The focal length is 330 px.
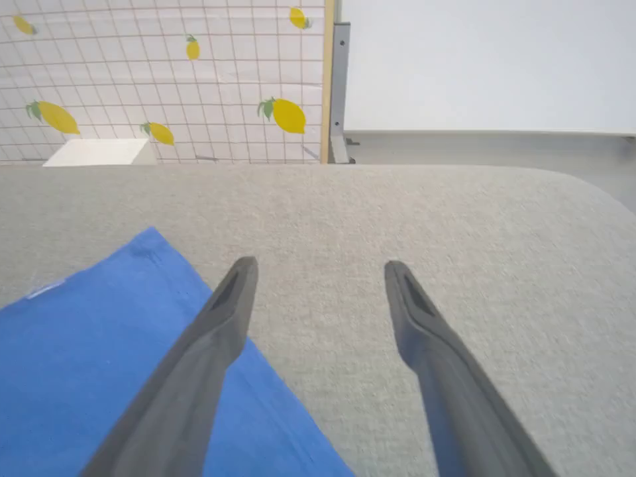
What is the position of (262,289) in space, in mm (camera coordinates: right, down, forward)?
(-38, 35, 220)

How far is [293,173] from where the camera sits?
332 millimetres

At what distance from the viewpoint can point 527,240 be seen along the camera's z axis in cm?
27.4

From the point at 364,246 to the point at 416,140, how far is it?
2.695 ft

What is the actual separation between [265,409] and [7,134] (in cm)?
100.5

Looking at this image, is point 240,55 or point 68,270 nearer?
point 68,270

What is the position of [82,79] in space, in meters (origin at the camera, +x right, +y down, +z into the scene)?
(-0.508, -0.343, 0.667)

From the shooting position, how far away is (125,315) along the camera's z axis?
206mm

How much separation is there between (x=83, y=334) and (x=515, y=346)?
26.7 centimetres

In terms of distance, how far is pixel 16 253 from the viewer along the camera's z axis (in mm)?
238

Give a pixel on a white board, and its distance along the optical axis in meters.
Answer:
(520, 66), 0.821 meters

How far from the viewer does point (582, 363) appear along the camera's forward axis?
19.8 centimetres

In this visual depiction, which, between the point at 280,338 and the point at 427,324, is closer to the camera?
the point at 427,324

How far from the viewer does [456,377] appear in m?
0.068

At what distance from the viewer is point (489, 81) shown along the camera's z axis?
849mm

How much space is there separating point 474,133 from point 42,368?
3.497 ft

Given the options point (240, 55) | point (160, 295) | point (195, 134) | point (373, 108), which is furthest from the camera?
point (373, 108)

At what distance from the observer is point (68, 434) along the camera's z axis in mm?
155
